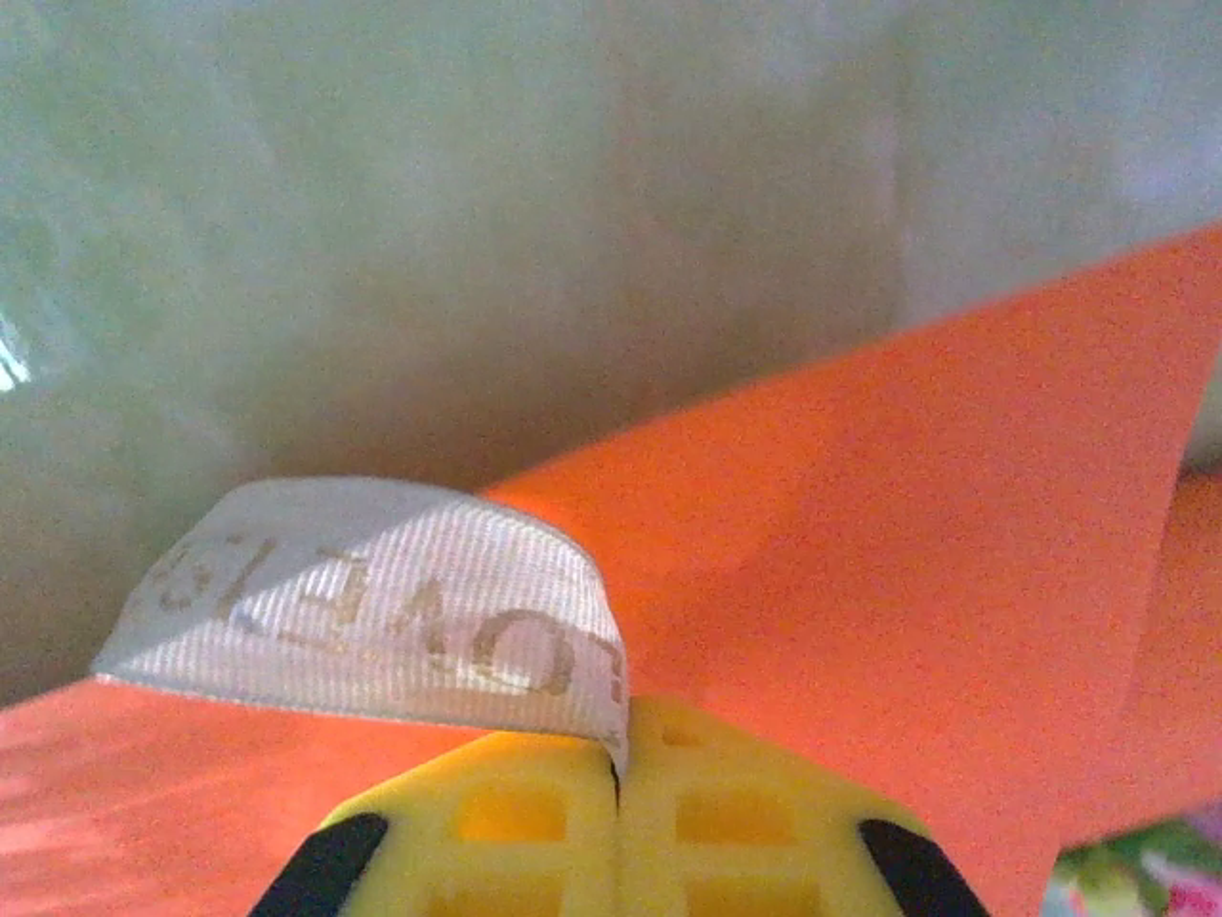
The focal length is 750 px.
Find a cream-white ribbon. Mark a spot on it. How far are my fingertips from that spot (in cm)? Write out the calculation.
Where the fingertips would meet: at (619, 692), depth ≈ 9.5 cm
Cream-white ribbon: at (358, 597), depth ≈ 7.5 cm
Ahead = object depth − fingertip depth = 7.5 − 9.5 = -2.0 cm
Right of the fingertips ≈ -2.6 cm
Down from the fingertips ≈ -1.6 cm
Straight-line distance = √(ahead² + right² + down²) = √((-2.0)² + (-2.6)² + (-1.6)²) = 3.6 cm
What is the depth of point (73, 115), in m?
0.066
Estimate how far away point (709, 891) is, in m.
0.058
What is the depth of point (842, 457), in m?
0.116
